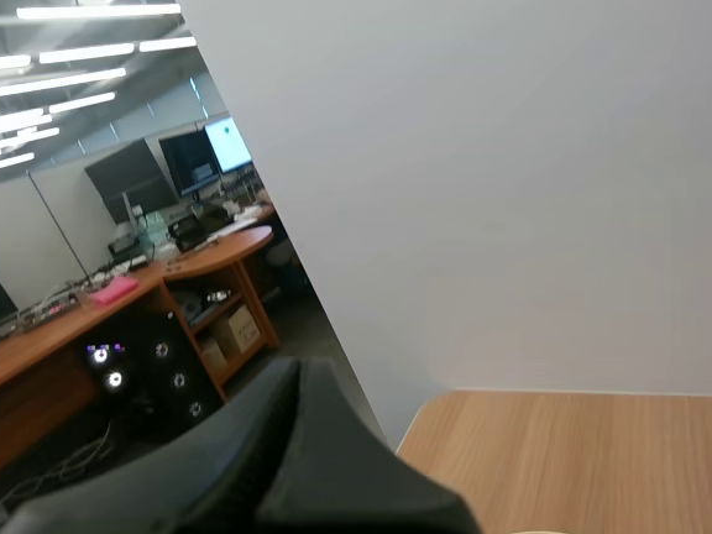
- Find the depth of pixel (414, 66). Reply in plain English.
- 44 centimetres, roughly.
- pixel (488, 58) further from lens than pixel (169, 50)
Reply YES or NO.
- NO
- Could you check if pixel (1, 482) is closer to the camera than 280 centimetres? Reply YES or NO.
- YES
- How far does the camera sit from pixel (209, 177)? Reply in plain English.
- Around 312 centimetres.
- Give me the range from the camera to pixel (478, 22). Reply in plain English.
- Maybe 40 centimetres.
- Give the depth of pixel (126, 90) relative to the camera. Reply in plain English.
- Pixel (126, 90) sits about 453 centimetres away.
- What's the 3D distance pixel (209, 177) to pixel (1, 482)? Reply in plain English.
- Roughly 193 centimetres.
